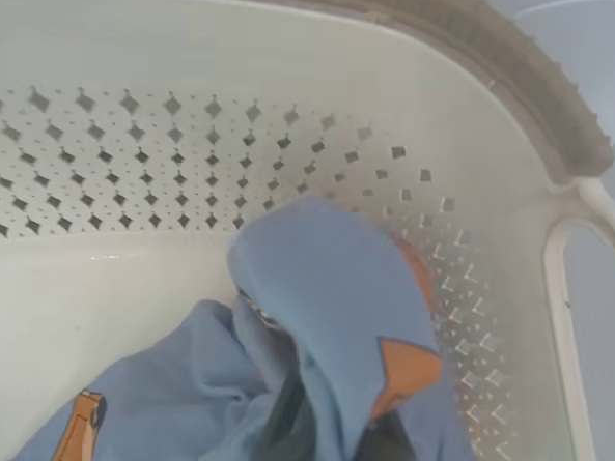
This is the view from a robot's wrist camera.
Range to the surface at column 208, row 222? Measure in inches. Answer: 8in
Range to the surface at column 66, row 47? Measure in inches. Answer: 5in
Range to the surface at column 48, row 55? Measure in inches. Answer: 5in
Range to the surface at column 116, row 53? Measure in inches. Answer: 5in
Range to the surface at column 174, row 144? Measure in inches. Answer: 6in
